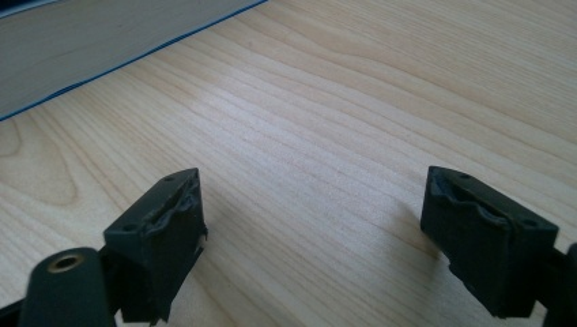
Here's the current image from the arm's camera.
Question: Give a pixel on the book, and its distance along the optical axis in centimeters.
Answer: (87, 47), 12.9 centimetres

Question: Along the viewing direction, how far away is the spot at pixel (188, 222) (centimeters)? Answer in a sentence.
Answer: Looking through the camera, the spot at pixel (188, 222) is about 7.7 centimetres away.

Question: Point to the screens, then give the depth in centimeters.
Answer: This photo doesn't show any screens.

